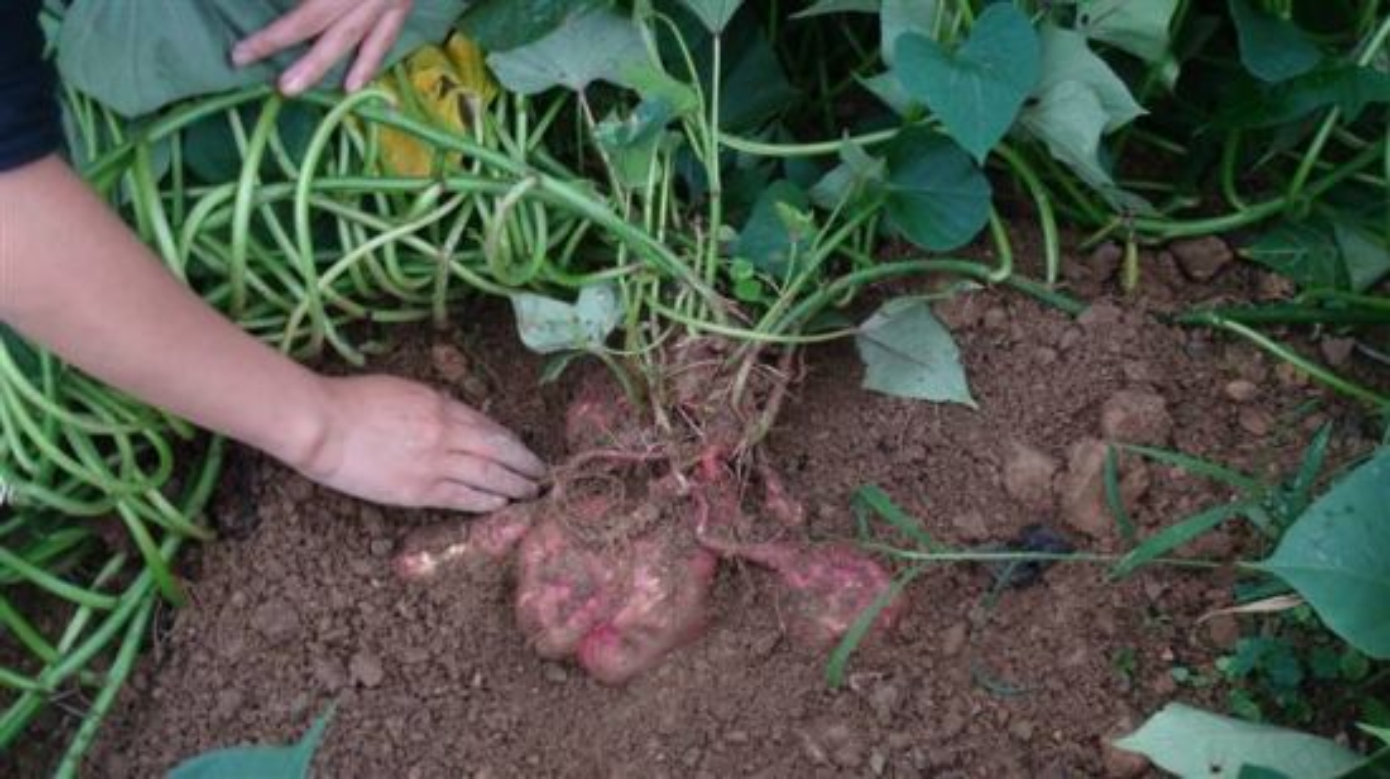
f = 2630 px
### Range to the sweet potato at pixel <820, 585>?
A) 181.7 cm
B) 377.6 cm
A

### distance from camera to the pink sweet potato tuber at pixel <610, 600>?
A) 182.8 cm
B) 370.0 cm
A

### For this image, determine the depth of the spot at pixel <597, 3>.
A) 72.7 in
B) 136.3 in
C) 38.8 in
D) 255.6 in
A

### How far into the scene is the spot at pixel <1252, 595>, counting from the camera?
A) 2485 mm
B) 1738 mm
B

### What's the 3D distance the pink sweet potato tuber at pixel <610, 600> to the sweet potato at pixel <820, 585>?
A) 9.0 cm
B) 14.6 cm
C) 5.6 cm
B

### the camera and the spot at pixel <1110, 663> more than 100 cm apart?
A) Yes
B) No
A

